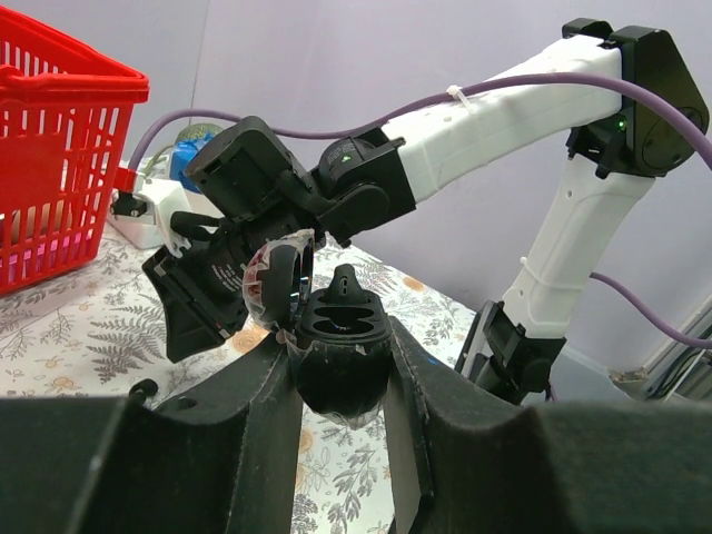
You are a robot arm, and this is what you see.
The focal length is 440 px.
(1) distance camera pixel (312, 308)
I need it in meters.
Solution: 0.120 m
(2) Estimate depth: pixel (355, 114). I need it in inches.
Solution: 31.8 in
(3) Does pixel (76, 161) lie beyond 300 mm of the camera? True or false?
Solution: True
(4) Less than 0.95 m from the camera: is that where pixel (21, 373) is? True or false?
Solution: True
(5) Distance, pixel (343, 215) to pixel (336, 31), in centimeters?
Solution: 58.0 cm
